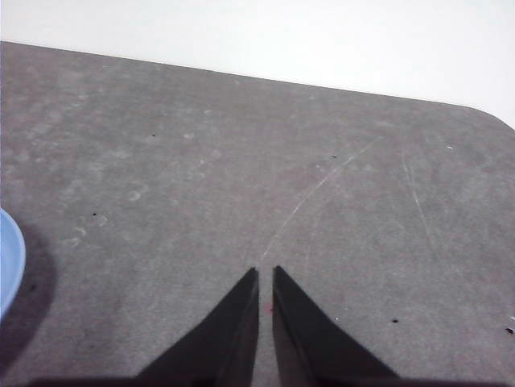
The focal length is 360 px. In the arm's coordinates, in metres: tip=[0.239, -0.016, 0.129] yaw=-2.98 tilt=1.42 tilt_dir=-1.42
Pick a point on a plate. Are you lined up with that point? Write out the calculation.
Plate: at (10, 262)
Where the gripper would land if lowered straight down: below the image
Error right in the image ≈ -0.156 m
Error up in the image ≈ 0.088 m
Image right, in the arm's axes = (cos(yaw), sin(yaw)) = (cos(-2.98), sin(-2.98)) = (-0.987, -0.161)
Image up, in the arm's axes = (-sin(yaw), cos(yaw)) = (0.161, -0.987)
Move = error right × image right + error up × image up = -0.156 × (-0.987, -0.161) + 0.088 × (0.161, -0.987) = (0.168, -0.062) m
Target = tip + move = (0.239, -0.016) + (0.168, -0.062) = (0.407, -0.078) m
Length of the move = √(0.168² + (-0.062)²) = 0.179 m
Lined up (within 0.02 m)? 0.179 ≥ 0.02, so no
